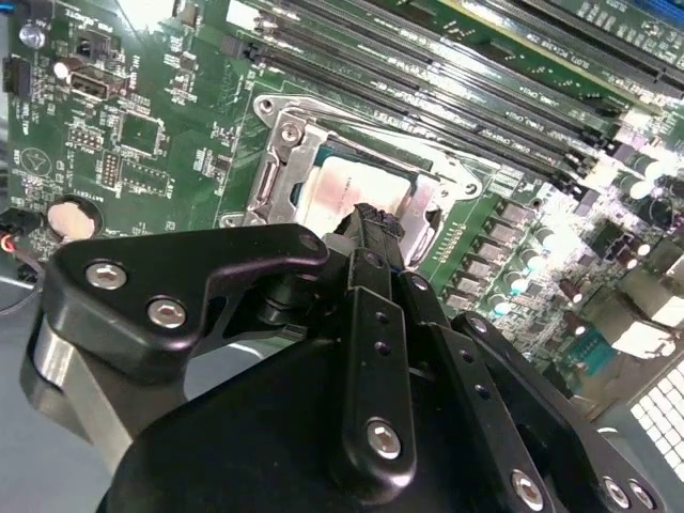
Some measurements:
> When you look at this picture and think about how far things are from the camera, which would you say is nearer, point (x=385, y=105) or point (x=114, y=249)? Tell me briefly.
Point (x=114, y=249) is closer to the camera.
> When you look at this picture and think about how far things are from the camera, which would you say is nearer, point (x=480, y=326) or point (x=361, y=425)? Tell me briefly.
Point (x=361, y=425) is closer to the camera.
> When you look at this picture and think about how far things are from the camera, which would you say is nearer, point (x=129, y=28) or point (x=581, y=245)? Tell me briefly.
Point (x=129, y=28) is closer to the camera.
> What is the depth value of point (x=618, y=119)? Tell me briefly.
Its depth is about 15.9cm.
